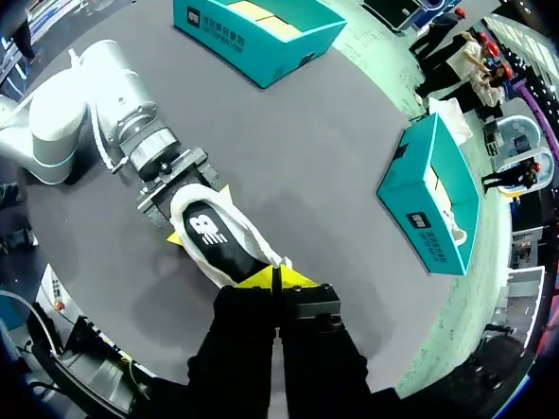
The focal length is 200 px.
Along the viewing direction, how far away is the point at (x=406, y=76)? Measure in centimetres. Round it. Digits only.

198

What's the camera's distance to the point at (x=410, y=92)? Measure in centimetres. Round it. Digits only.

192

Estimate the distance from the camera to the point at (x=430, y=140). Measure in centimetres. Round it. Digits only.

35

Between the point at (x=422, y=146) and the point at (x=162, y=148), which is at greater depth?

point at (x=422, y=146)

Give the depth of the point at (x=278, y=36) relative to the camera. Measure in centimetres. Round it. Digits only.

24

